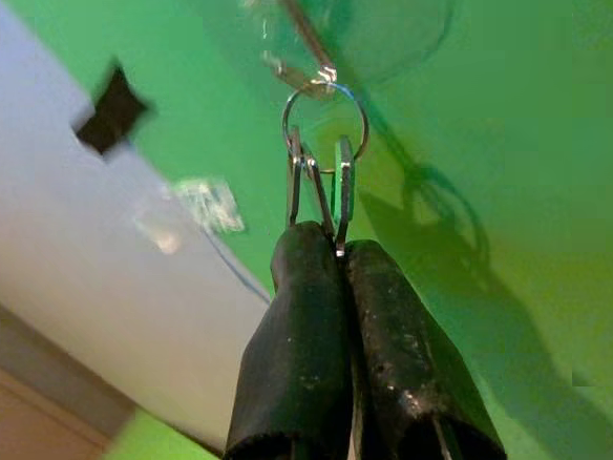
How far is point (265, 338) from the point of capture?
6.5 cm

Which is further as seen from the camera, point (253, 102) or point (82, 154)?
point (82, 154)

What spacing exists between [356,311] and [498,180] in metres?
0.06

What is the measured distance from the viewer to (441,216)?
0.12 metres

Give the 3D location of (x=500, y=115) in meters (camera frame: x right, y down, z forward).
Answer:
(0.043, -0.025, 0.094)

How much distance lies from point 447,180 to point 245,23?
65 millimetres

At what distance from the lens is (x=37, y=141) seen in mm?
218

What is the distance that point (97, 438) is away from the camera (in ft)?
2.98

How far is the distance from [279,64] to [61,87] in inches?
4.38

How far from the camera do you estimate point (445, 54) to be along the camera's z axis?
9.0 centimetres

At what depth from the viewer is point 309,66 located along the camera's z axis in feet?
0.34

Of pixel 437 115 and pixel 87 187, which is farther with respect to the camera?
pixel 87 187

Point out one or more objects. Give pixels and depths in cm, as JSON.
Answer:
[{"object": "keys", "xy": [319, 184], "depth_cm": 10.8}]

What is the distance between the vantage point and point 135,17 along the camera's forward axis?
0.12 meters

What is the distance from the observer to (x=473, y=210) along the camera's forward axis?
0.11 meters

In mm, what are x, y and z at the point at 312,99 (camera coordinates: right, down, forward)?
(1, -34, 112)

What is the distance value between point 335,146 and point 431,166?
2.7 centimetres
